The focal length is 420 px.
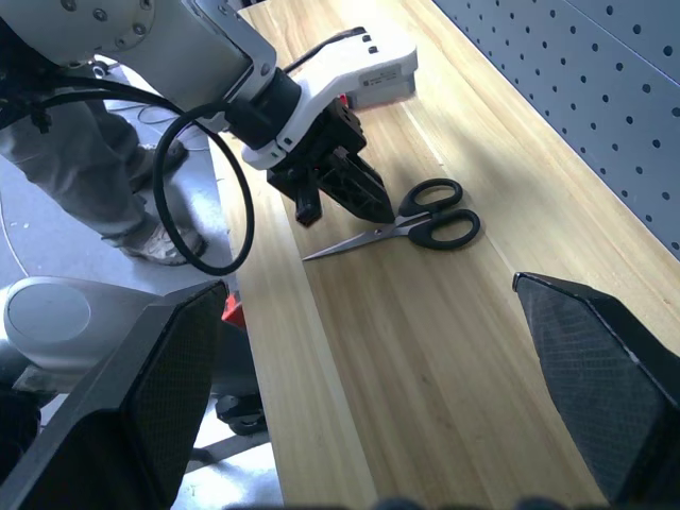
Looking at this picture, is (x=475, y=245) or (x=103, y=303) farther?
(x=103, y=303)

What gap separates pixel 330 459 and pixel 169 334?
211 millimetres

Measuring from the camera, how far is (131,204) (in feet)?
3.257

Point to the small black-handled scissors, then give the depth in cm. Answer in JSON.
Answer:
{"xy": [410, 225], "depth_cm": 32.0}

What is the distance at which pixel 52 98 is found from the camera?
20.8 centimetres

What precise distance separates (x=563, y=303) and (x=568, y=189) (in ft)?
0.898

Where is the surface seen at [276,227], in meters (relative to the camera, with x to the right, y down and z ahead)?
(-0.049, -0.024, 0.346)

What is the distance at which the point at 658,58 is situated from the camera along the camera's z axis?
232mm

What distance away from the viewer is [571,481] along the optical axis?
22.4 centimetres

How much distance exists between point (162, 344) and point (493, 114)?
369 millimetres

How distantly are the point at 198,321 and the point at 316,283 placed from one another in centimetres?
22.9

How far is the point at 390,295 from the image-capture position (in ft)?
0.977

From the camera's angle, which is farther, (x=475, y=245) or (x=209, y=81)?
(x=475, y=245)

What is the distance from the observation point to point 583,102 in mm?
302

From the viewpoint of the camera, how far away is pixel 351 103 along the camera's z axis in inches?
9.64

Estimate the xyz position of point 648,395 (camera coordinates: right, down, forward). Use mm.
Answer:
(46, 20, 61)

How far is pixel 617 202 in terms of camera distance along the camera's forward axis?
0.989 ft

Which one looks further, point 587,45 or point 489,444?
point 587,45
